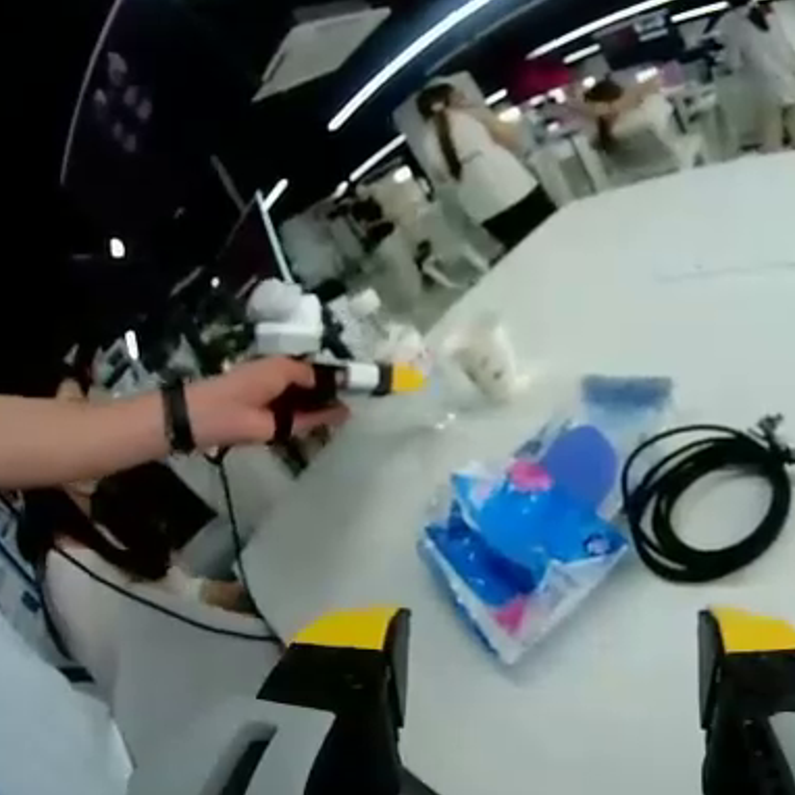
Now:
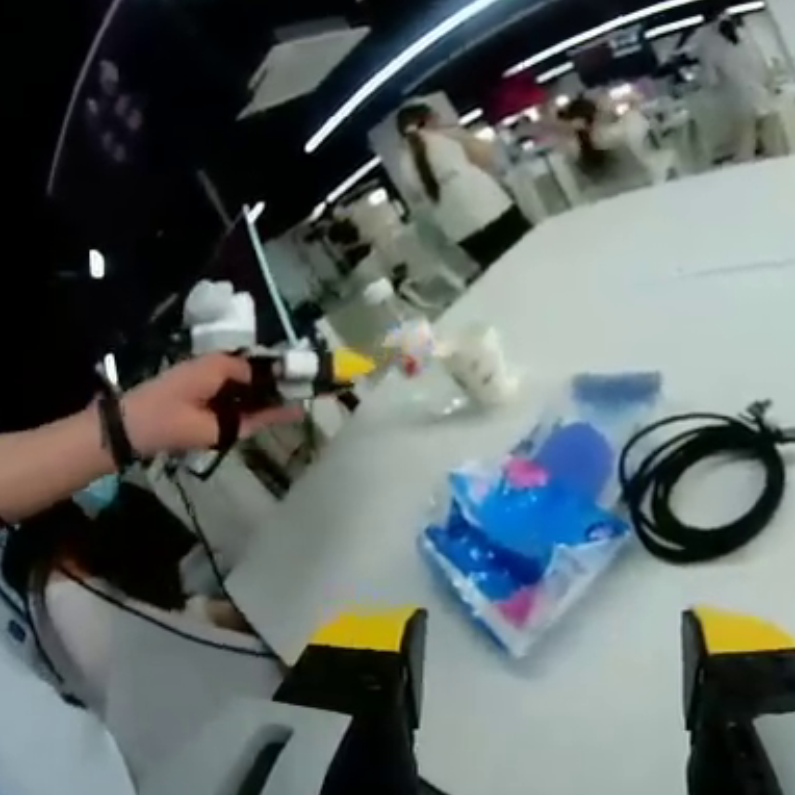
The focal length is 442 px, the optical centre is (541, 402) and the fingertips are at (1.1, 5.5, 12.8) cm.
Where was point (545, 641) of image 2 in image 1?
[537, 651]
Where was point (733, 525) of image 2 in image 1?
[735, 547]
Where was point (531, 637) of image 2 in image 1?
[523, 647]
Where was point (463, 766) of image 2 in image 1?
[452, 768]
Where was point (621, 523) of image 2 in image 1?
[619, 537]
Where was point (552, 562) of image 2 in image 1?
[545, 577]
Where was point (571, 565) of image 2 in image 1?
[564, 580]
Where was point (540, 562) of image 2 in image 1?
[534, 575]
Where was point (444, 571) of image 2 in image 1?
[442, 571]
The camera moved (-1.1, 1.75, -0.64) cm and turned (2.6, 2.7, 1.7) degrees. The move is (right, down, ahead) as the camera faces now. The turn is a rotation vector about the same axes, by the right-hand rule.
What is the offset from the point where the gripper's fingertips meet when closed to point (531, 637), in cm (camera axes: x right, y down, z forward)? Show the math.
Same point in image 1: (523, 647)
Lens distortion: too large to triangulate
Depth ≈ 21.9 cm
Right of the camera ≈ -0.5 cm
Down from the camera ≈ 12.9 cm
Offset = (right, down, depth) - fingertips = (-0.5, 12.9, 21.9) - (1.1, 5.5, 12.8) = (-1.6, 7.4, 9.1) cm
Would the fingertips close on that exact spot? no
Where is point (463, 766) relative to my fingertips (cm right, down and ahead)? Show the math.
Same point in image 1: (452, 768)
Lens distortion: too large to triangulate
Depth ≈ 18.7 cm
Right of the camera ≈ -4.5 cm
Down from the camera ≈ 20.9 cm
Offset = (right, down, depth) - fingertips = (-4.5, 20.9, 18.7) - (1.1, 5.5, 12.8) = (-5.6, 15.4, 5.9) cm
Would the fingertips close on that exact spot? no
